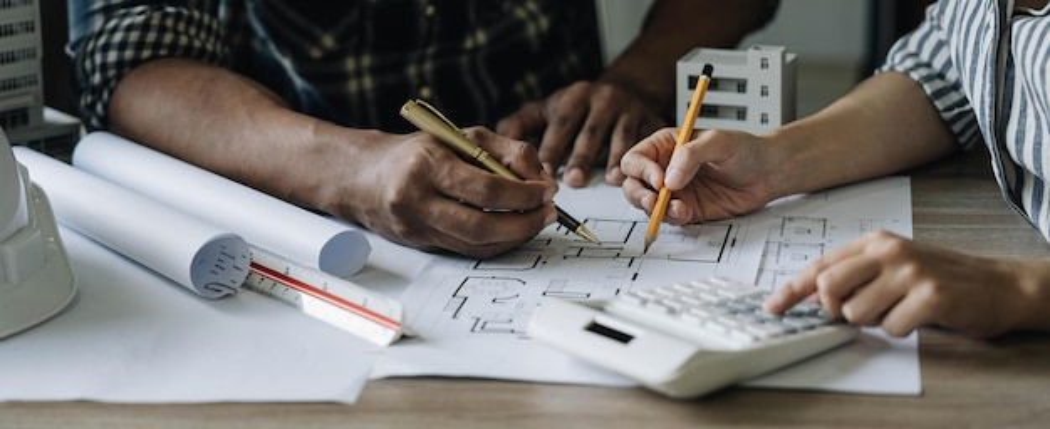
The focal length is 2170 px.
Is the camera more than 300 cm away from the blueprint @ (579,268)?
no

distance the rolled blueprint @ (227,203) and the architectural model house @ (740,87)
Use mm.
432 mm

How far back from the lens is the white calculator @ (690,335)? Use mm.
1257 mm

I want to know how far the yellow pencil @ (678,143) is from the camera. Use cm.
154.1 cm

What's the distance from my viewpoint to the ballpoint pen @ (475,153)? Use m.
1.480 m

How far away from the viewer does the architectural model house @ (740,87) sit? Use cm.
169.6 cm

